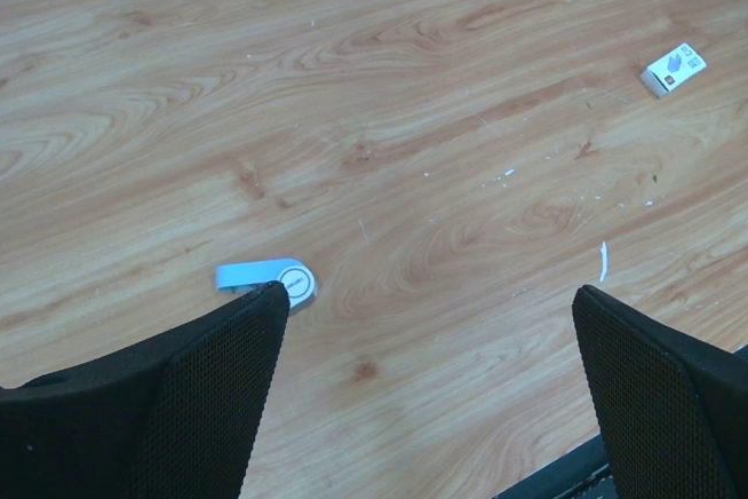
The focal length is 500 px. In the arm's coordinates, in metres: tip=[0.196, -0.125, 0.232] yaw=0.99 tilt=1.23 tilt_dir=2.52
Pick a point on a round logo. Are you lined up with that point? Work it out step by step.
Round logo: pixel (299, 272)
Going straight down, the gripper lands at: (394, 360)
Offset right in the picture ≈ -0.069 m
Offset up in the picture ≈ 0.055 m
Picture right, in the arm's axes = (cos(yaw), sin(yaw)) = (cos(0.99), sin(0.99)) = (0.549, 0.836)
Picture up, in the arm's axes = (-sin(yaw), cos(yaw)) = (-0.836, 0.549)
Move = offset right × picture right + offset up × picture up = -0.069 × (0.549, 0.836) + 0.055 × (-0.836, 0.549) = (-0.084, -0.027) m
Goal = tip + move = (0.196, -0.125) + (-0.084, -0.027) = (0.112, -0.152) m
Length of the move = √((-0.084)² + (-0.027)²) = 0.088 m
Lined up (within 0.02 m)? 0.088 ≥ 0.02, so no
